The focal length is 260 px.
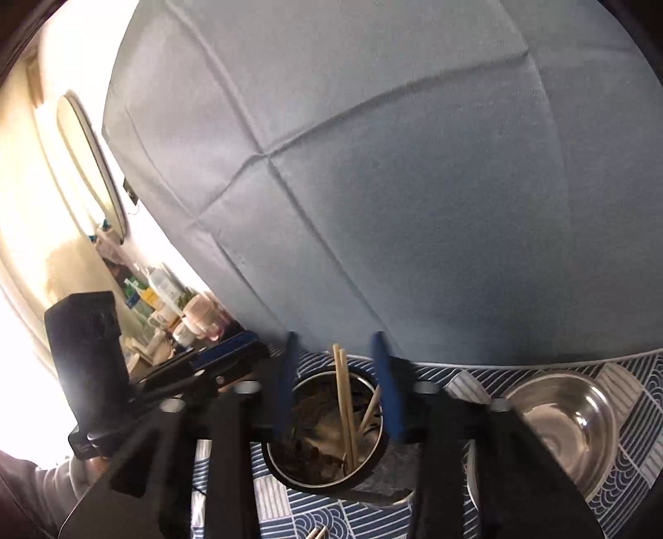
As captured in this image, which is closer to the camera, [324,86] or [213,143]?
[324,86]

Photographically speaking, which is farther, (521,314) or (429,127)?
(521,314)

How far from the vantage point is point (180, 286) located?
0.61 metres

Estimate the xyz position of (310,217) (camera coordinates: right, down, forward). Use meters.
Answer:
(-0.017, -0.051, 0.222)

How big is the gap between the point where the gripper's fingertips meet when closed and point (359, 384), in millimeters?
74

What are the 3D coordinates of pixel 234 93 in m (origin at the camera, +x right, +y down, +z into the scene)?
(-0.078, -0.149, 0.160)

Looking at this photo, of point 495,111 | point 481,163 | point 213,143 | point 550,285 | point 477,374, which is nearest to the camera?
point 495,111

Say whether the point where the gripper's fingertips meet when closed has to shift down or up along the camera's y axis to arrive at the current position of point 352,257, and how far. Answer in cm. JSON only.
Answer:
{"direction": "up", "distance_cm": 5.3}

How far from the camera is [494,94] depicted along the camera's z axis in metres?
0.09

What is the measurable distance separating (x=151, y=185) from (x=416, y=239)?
1.325ft

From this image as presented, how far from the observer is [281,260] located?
29.0 cm

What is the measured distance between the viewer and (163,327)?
697mm

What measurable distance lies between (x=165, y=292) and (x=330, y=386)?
58.2 cm

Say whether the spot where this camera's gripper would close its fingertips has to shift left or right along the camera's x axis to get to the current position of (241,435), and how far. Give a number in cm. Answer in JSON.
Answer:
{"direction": "left", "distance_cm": 2.3}

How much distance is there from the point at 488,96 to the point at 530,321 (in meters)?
0.19

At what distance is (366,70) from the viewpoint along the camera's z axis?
11.4cm

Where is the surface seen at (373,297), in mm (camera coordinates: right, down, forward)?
(45, 23, 261)

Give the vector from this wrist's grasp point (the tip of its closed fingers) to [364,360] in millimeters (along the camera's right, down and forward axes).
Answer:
(52, 97, 251)

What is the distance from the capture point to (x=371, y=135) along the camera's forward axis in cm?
14.5

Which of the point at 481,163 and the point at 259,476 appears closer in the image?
the point at 481,163

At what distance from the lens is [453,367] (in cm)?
29.4

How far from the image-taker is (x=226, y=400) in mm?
67

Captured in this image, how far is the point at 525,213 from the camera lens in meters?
0.13

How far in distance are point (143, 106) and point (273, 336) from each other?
1.544ft

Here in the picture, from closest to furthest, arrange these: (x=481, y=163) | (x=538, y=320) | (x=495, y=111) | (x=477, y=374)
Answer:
(x=495, y=111) < (x=481, y=163) < (x=538, y=320) < (x=477, y=374)

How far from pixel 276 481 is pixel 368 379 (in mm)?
265

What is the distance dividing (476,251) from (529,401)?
0.18m
